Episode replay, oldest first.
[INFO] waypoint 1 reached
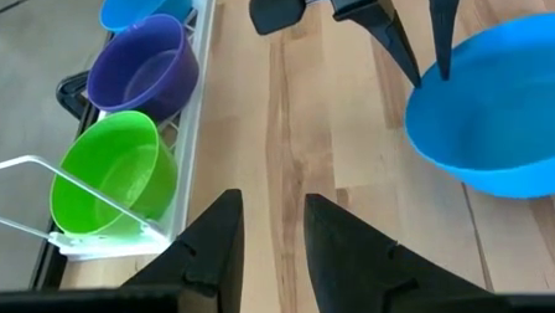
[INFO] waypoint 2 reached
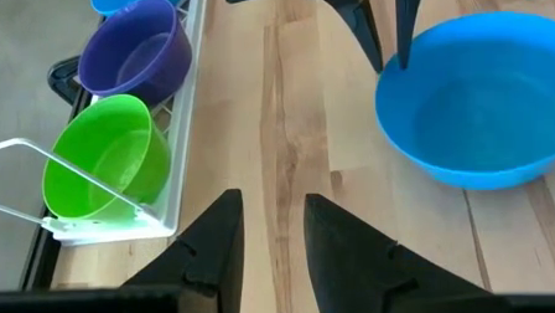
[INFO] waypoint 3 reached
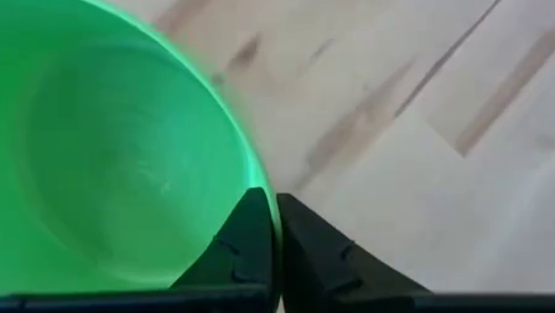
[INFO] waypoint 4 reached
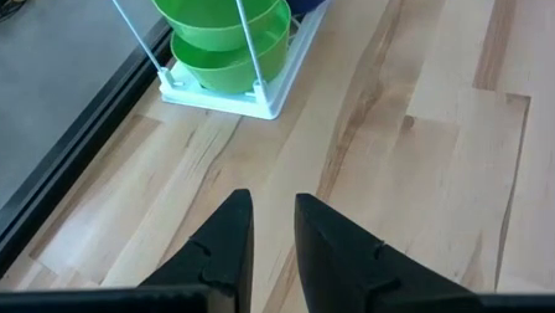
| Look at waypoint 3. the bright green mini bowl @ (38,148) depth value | 5.3 inches |
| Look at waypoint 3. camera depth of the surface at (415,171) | 9.0 inches |
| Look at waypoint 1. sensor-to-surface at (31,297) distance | 1.4 inches |
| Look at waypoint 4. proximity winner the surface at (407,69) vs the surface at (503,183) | the surface at (503,183) |
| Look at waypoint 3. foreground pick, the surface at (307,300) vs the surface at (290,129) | the surface at (307,300) |
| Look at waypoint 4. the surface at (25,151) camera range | 66.0 inches |
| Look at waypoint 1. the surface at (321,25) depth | 15.9 inches |
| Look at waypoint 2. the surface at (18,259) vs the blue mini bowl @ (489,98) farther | the surface at (18,259) |
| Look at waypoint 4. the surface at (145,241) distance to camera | 13.0 inches |
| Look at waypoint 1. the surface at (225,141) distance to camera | 14.9 inches |
